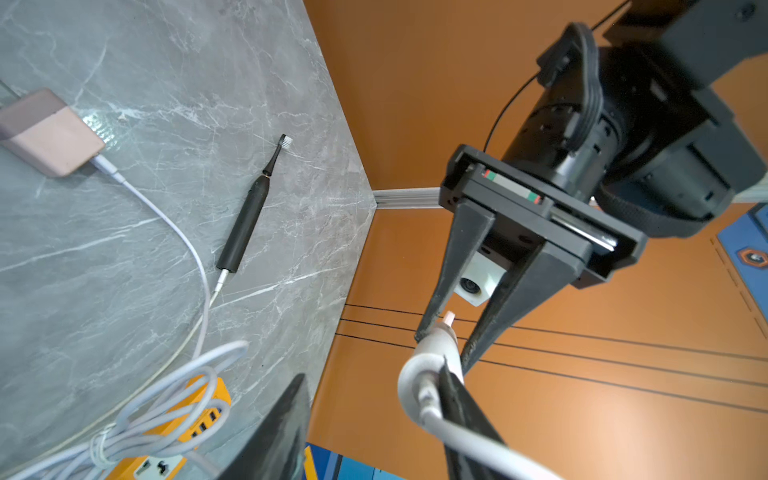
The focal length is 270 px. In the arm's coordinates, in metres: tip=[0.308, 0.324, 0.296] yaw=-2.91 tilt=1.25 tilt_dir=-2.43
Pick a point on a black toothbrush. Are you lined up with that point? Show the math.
Black toothbrush: at (245, 224)
Spot straight below the gripper: (12, 305)
Offset right in the picture ~ 0.185 m
Offset up in the picture ~ 0.061 m
Picture right, in the arm's axes = (cos(yaw), sin(yaw)) = (cos(-2.91), sin(-2.91)) = (-0.973, -0.230)
Picture up, in the arm's axes = (-sin(yaw), cos(yaw)) = (0.230, -0.973)
Move = offset right * picture right + offset up * picture up = 0.185 * (-0.973, -0.230) + 0.061 * (0.230, -0.973) = (-0.166, -0.102) m
Target = tip + move = (0.308, 0.324) + (-0.166, -0.102) = (0.142, 0.222) m
Length of the move = sqrt((-0.166)**2 + (-0.102)**2) = 0.195 m
Lined up (within 0.02 m)? 0.195 >= 0.02, so no
